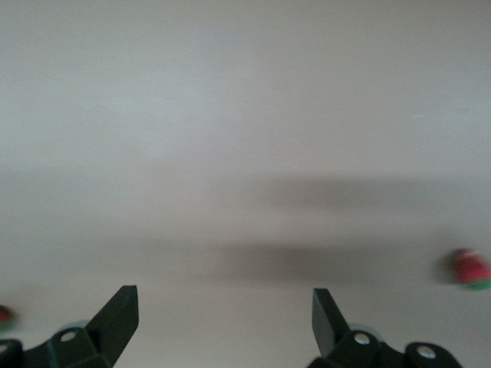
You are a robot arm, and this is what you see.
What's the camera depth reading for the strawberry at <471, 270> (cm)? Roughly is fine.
28 cm.
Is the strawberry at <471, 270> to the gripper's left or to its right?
Right.
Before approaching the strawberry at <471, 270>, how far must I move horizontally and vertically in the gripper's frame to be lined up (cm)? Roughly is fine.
Right by 22 cm, then down by 3 cm.
